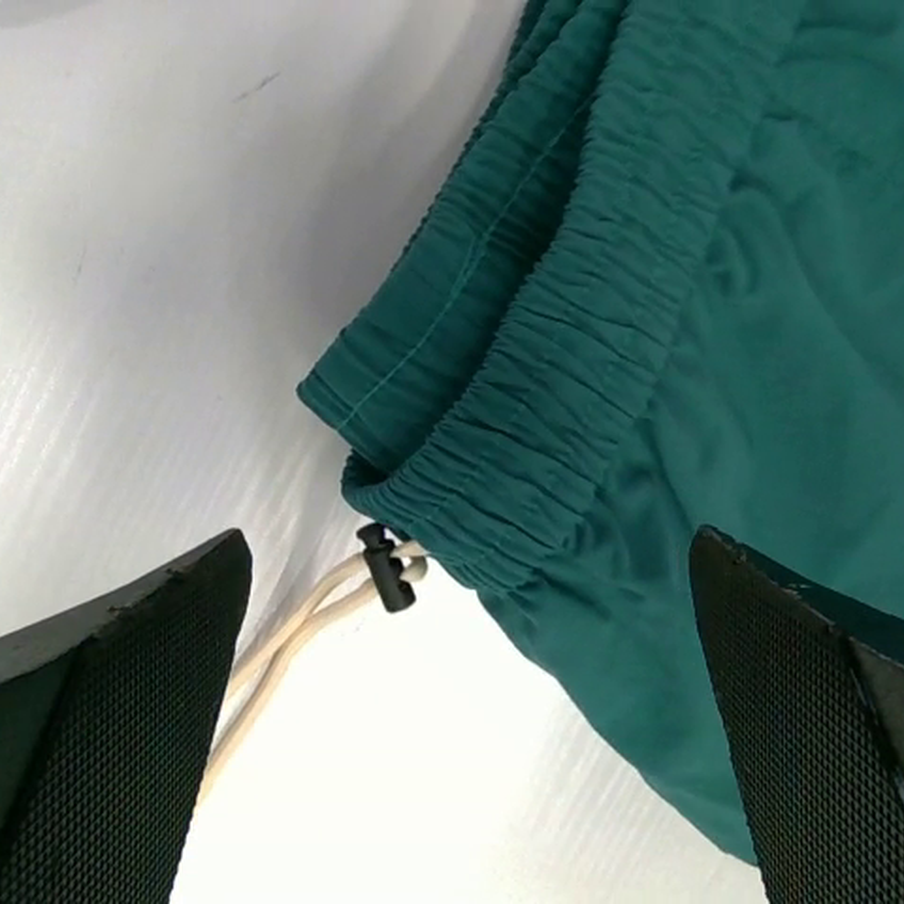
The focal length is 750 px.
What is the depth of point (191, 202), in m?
0.21
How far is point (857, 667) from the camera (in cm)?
8.4
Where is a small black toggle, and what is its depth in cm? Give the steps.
Position in the image: (385, 567)
Edges: (368, 524), (402, 609)
Apparent size = sqrt((402 - 368)^2 + (609 - 524)^2) = 92 px
Real size: about 2.6 cm
Depth = focal length * real size / apparent size = 750 * 2.6 / 92 = 21.2 cm
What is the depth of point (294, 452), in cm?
22.4
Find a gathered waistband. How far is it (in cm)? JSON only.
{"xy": [564, 360], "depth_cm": 18.7}
